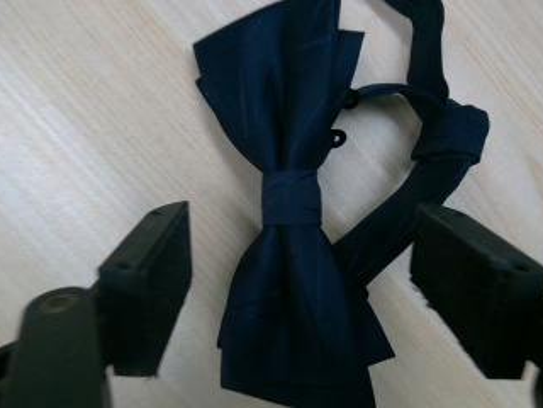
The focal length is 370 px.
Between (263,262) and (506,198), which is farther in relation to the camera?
(506,198)

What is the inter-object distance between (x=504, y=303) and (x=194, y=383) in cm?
10.0

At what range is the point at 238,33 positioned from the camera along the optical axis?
0.092 m

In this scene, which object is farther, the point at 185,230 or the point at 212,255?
the point at 212,255

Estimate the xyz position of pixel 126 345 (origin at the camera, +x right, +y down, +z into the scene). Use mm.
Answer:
(-26, 26, 67)

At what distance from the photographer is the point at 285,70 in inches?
3.57

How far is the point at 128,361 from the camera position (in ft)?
0.223

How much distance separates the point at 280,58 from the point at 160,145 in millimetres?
53

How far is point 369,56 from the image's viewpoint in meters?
0.129

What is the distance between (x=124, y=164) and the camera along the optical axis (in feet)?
0.397

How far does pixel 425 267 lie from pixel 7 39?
0.463ft

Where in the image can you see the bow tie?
(289, 247)

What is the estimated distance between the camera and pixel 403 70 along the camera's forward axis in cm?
13.0

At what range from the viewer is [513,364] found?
69mm

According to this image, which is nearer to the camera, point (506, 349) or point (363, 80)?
point (506, 349)

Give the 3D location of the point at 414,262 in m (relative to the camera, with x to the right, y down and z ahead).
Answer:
(0.037, 0.015, 0.095)

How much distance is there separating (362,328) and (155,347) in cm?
5.4

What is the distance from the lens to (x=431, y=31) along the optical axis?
0.420 ft
